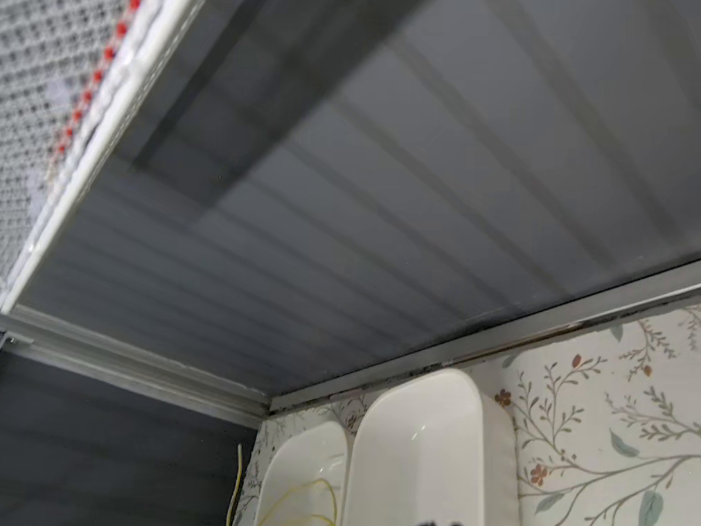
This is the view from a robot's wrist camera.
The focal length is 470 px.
Report the depth value at the surface at (301, 305). Report lengths in centimeters. Format: JSON
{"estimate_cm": 54.3}
From the camera, how far is the surface at (280, 493)? Report lengths in centimeters. Format: JSON
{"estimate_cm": 56.7}
Pick the nearer of the surface at (658, 221) and the surface at (342, 509). Format: JSON
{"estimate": "surface at (658, 221)"}
